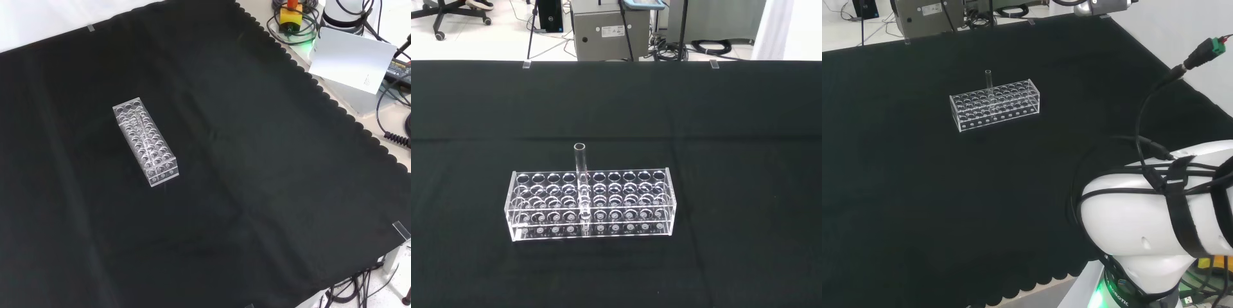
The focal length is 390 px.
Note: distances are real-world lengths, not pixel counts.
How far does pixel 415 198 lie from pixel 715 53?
2.220 meters

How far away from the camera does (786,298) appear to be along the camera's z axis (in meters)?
0.548

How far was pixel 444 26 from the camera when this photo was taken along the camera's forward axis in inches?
114.77

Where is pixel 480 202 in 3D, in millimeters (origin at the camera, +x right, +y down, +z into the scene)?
(-233, 81, 669)

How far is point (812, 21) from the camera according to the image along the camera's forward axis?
1471 millimetres

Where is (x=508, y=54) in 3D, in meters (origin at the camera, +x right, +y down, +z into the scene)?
(-0.720, -0.659, 2.597)

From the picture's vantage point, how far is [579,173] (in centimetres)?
57.8

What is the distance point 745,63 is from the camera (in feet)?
3.531

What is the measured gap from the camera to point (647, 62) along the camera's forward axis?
1.075m

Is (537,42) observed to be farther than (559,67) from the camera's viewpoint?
Yes

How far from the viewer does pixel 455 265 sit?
573 mm

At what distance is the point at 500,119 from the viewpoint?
0.851 metres

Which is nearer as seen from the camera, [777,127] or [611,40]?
[777,127]

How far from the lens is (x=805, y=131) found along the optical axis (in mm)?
845

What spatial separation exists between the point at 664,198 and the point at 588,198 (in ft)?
0.391

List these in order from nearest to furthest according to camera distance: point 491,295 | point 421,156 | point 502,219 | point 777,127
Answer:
1. point 491,295
2. point 502,219
3. point 421,156
4. point 777,127

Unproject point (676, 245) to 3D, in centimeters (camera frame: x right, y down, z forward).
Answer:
(9.0, 14.1, 60.9)

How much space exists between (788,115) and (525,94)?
60.7 cm

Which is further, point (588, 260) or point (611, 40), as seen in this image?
point (611, 40)

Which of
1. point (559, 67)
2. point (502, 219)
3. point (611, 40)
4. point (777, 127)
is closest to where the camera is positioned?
point (502, 219)

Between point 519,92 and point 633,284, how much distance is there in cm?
56.9

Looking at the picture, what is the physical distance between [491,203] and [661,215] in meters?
0.287

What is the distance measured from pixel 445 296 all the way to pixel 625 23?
180.2 cm
